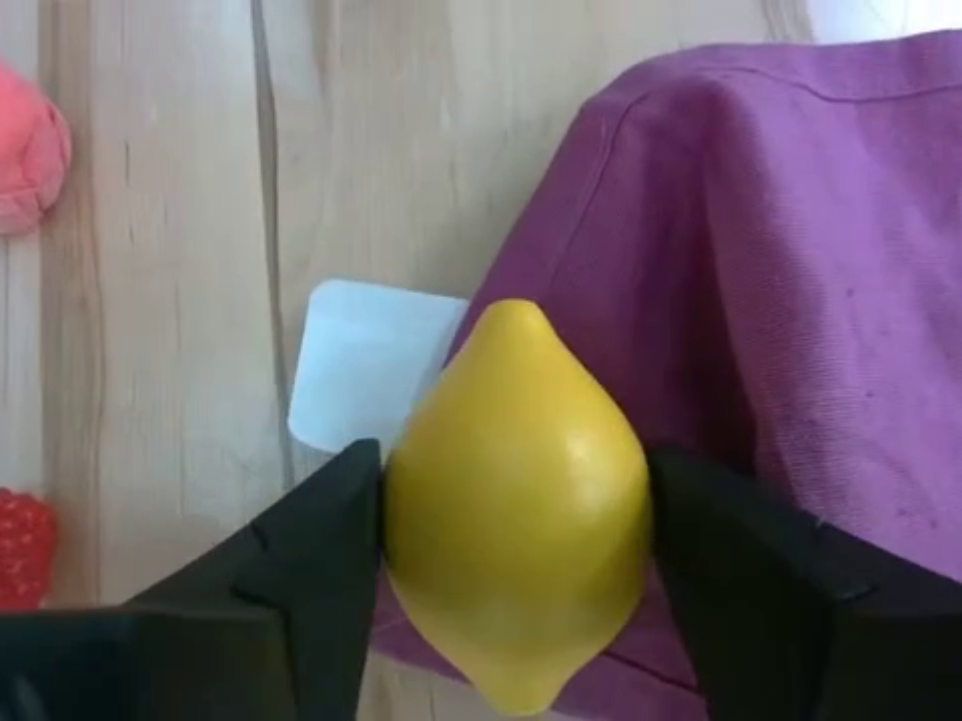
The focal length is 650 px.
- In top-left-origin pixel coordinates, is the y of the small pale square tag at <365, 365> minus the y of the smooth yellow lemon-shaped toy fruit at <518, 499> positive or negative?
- negative
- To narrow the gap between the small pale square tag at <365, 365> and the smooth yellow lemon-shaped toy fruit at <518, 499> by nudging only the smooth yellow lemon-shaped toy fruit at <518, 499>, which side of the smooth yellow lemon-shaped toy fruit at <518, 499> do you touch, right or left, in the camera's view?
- right
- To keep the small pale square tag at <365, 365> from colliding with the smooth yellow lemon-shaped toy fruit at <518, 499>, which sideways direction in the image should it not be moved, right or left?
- right
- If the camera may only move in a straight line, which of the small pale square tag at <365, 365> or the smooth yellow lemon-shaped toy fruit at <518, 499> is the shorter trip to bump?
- the smooth yellow lemon-shaped toy fruit
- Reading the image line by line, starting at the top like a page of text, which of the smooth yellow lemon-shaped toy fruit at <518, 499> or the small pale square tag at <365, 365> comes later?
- the smooth yellow lemon-shaped toy fruit
